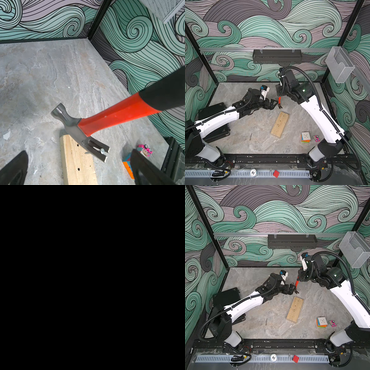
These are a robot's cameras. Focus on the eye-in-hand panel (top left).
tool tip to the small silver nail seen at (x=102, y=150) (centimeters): 8
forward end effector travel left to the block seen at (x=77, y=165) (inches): 4
